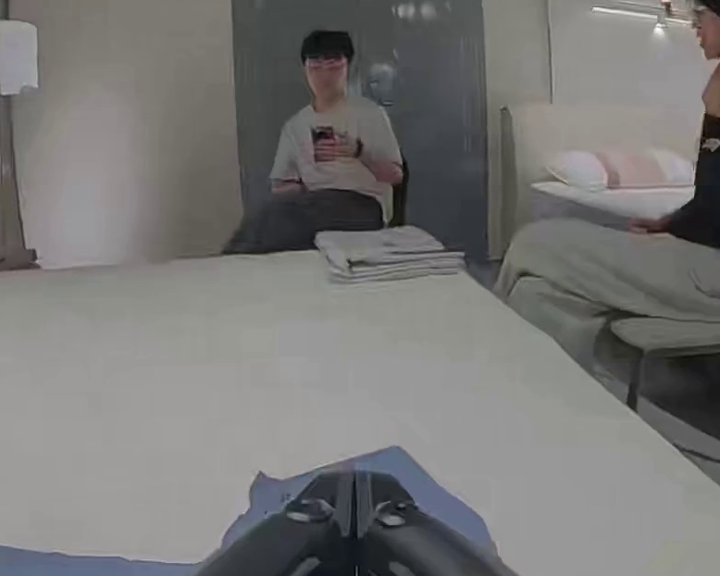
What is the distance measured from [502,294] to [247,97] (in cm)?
213.0

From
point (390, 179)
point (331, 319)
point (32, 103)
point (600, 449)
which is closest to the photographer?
point (600, 449)

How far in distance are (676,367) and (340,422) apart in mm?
1331

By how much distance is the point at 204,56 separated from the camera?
263.4 centimetres

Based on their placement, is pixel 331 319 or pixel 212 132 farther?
pixel 212 132

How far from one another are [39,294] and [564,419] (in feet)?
3.734

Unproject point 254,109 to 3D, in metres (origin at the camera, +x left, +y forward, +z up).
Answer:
(0.592, 2.765, 0.981)

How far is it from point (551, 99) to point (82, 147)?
280.1 cm

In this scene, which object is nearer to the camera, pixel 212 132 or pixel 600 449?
pixel 600 449

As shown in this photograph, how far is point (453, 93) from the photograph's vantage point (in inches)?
113.50

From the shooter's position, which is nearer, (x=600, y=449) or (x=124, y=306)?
(x=600, y=449)

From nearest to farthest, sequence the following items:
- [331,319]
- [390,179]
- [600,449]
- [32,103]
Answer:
[600,449] → [331,319] → [390,179] → [32,103]

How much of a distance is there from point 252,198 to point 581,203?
1.760 meters

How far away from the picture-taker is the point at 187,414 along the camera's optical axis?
608mm

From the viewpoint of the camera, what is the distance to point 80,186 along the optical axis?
8.918ft

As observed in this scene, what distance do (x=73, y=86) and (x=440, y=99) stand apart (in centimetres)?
213.5

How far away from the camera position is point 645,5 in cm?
281.9

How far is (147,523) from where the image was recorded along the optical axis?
1.382 ft

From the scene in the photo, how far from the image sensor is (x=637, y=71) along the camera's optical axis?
2.945 m

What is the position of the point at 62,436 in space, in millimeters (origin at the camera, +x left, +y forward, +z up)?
(348, 543, -180)

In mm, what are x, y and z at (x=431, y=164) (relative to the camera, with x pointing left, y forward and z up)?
(-419, 2991, 719)

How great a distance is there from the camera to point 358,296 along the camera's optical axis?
1012mm

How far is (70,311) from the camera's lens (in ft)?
3.226
